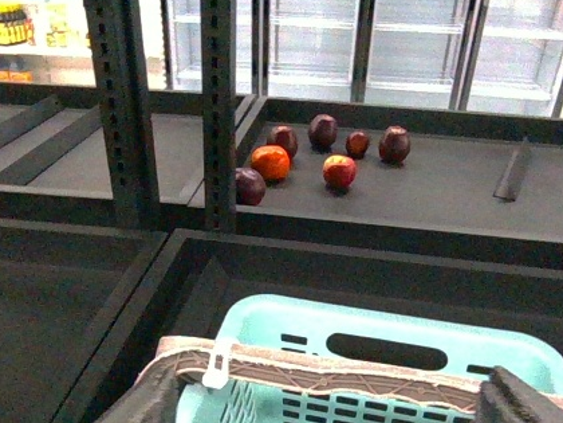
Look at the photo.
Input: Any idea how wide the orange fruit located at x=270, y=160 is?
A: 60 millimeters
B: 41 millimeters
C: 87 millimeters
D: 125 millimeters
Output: C
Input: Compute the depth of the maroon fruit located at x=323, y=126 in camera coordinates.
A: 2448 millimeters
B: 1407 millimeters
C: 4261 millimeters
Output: B
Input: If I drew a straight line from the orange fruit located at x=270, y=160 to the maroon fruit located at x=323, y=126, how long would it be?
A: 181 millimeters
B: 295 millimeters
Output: B
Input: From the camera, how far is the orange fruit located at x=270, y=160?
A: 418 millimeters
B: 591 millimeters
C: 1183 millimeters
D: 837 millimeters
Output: C
